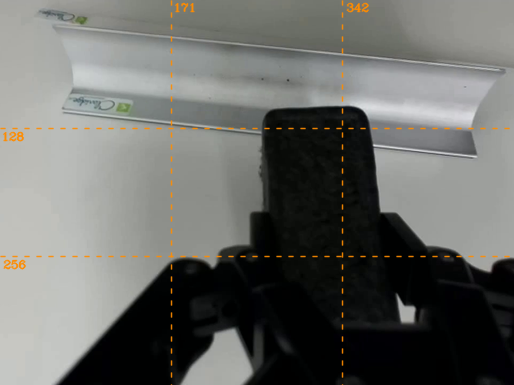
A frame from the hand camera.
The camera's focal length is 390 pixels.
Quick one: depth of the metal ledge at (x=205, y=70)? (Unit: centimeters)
28.6 cm
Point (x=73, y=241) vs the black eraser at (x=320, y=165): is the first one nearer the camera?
No
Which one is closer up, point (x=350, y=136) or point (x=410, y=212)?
Point (x=350, y=136)
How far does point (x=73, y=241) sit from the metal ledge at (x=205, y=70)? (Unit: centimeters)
14.8 cm
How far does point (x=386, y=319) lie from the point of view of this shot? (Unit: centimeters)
14.2 cm
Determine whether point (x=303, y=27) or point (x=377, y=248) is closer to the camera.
Point (x=377, y=248)
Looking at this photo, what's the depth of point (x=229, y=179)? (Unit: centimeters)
27.0 cm
